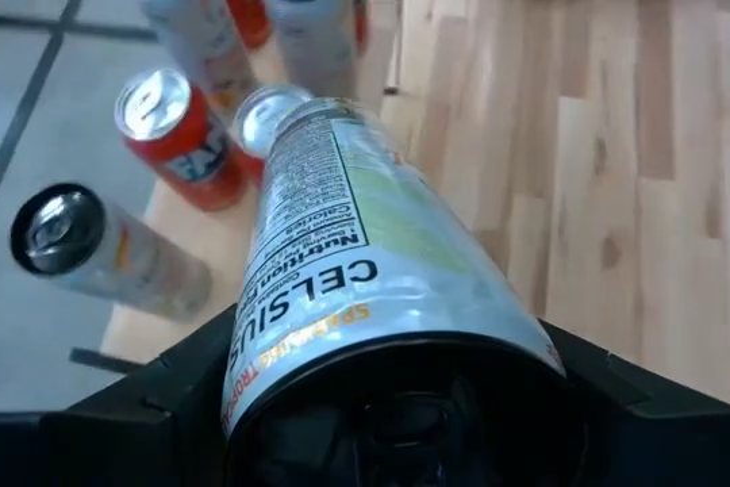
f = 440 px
farther from camera: the tall silver black-topped can seen at 81,244 or the white can seen at 312,22?
A. the tall silver black-topped can
B. the white can
B
will need to grip the red can seen at 175,134, how wide is it
A. 4.3 in
B. 2.3 in
B
Camera-to-red can seen at 175,134 range?
A. 17.3 in
B. 11.4 in
C. 26.1 in
B
From end to end, how long is the red can seen at 175,134?
A. 2.5 in
B. 4.9 in
B
